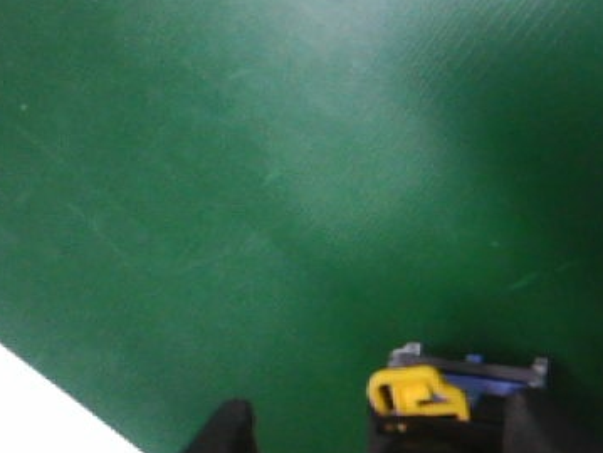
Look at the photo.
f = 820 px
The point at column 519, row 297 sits 0.161 metres from the camera.
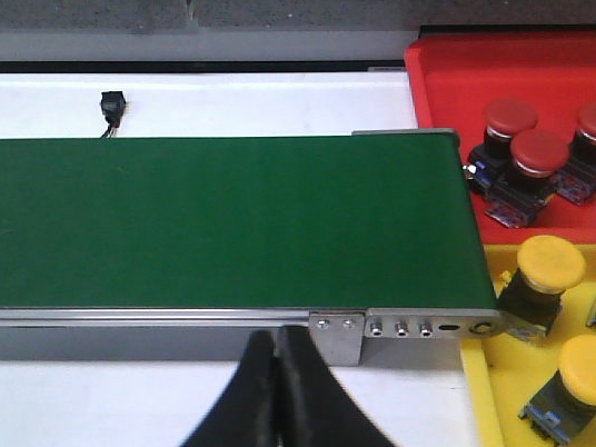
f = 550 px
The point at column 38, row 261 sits 0.346 metres from the camera.
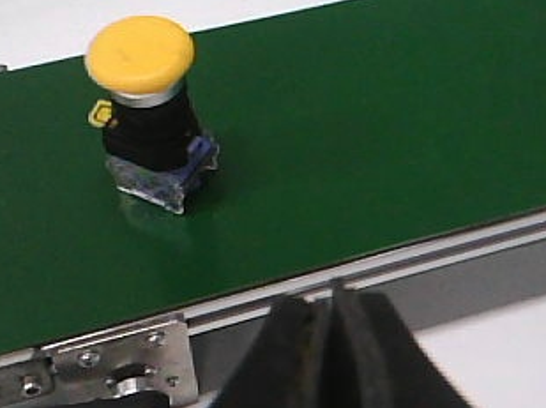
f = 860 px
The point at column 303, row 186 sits 0.362 metres from the camera.
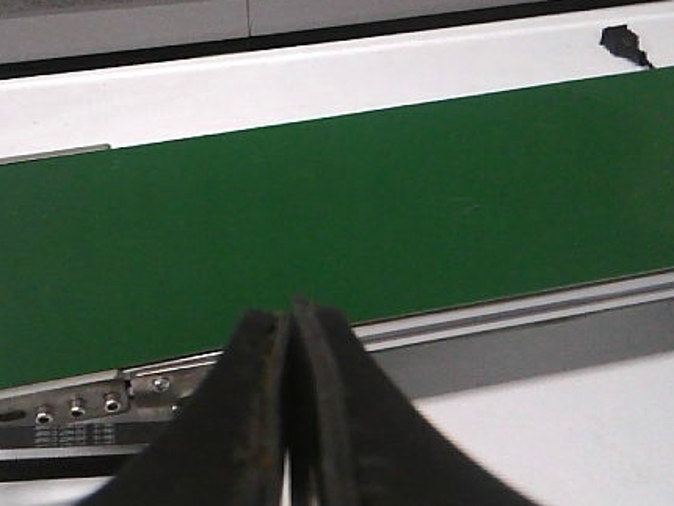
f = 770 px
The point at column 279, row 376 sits 0.099 metres from the camera.
